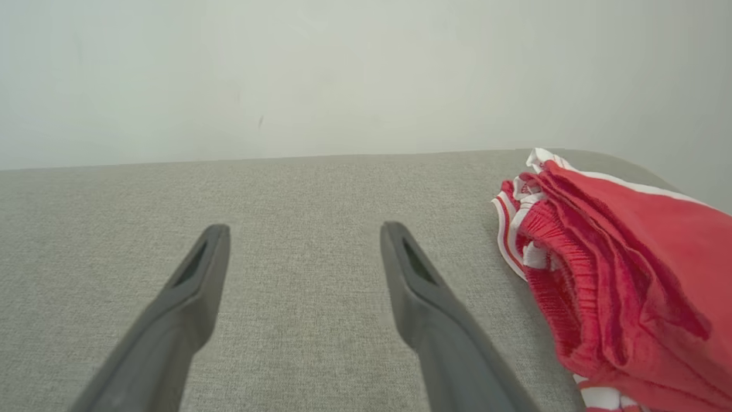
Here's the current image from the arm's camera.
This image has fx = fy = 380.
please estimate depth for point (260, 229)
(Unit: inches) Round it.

12 inches.

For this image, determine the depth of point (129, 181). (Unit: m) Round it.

0.38 metres.

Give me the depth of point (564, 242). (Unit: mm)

207 millimetres.

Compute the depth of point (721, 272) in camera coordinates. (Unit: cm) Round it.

21 centimetres.

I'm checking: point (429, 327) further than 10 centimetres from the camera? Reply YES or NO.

NO.

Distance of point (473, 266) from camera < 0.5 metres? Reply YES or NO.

YES.

